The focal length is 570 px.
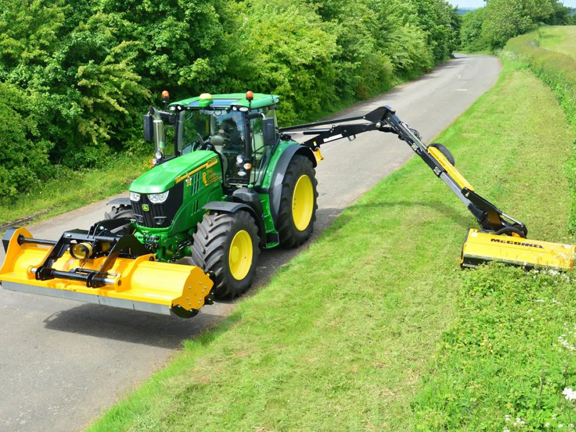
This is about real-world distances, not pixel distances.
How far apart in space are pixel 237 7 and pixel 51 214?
43.9ft

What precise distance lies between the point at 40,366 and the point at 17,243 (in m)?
1.81

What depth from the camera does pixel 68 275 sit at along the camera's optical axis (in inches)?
276

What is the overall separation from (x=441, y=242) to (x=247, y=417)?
18.0ft

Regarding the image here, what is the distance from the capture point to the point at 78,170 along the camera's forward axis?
1483 centimetres

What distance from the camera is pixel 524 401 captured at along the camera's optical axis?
5153mm

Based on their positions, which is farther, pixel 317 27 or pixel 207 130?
pixel 317 27

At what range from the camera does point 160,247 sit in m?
7.86

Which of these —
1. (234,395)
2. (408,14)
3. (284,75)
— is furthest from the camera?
(408,14)

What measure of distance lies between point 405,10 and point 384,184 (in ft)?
128

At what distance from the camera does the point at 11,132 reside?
12845mm

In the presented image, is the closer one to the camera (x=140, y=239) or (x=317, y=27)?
(x=140, y=239)

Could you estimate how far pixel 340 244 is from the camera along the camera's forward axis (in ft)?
32.6

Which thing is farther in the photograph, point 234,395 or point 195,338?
point 195,338

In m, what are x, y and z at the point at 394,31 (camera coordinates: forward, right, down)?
(40.06, 7.48, -12.93)

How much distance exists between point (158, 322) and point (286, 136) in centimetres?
432

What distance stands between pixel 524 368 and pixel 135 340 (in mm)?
4490

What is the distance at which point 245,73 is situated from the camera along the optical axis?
19827 millimetres

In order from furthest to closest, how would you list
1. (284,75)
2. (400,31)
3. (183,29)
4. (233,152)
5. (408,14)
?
(408,14) → (400,31) → (284,75) → (183,29) → (233,152)

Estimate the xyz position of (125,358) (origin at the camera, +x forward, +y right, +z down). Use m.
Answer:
(6.74, -1.90, 1.67)

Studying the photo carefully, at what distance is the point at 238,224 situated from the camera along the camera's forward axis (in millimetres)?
7788

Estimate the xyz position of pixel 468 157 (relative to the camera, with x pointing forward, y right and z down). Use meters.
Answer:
(15.65, 4.93, -1.59)

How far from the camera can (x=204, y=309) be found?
7.82 meters
